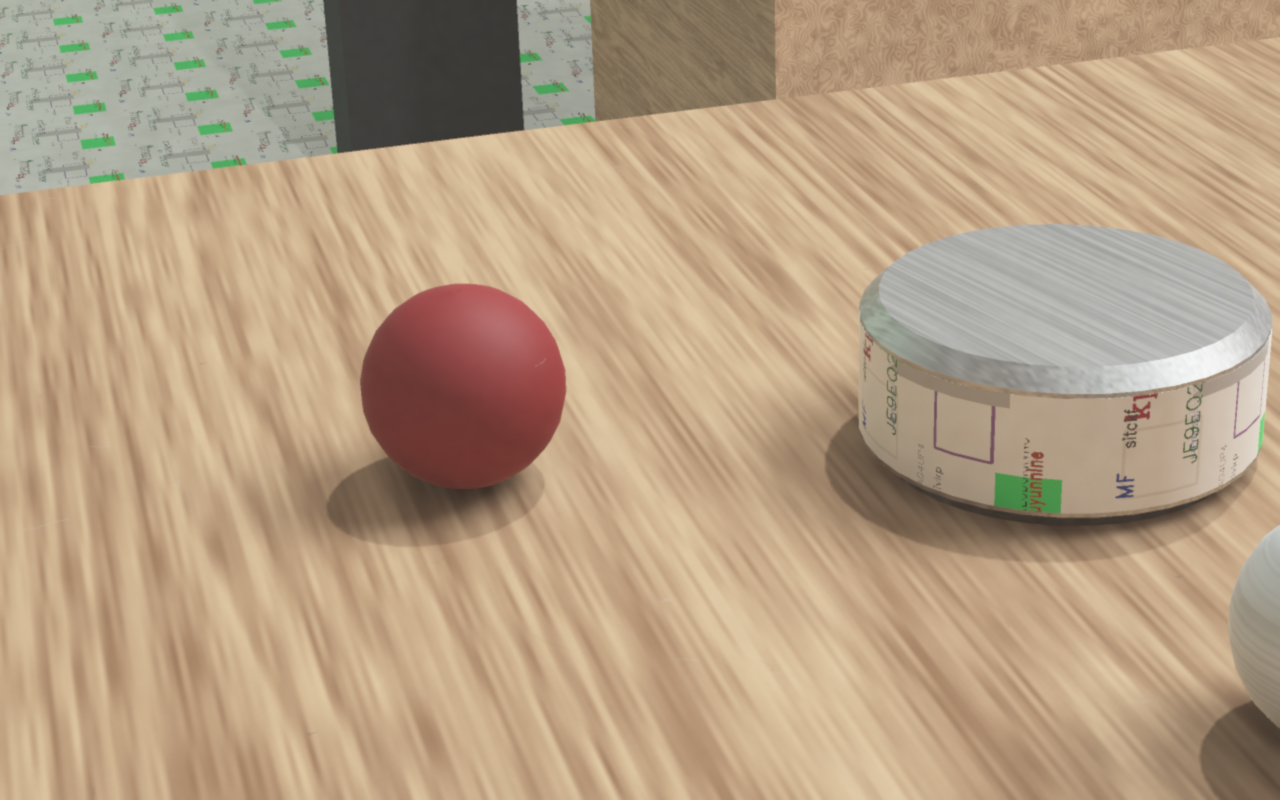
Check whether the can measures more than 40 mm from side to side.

yep

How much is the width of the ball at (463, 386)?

Just about 42 mm.

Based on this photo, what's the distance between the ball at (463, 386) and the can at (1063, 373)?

118 mm

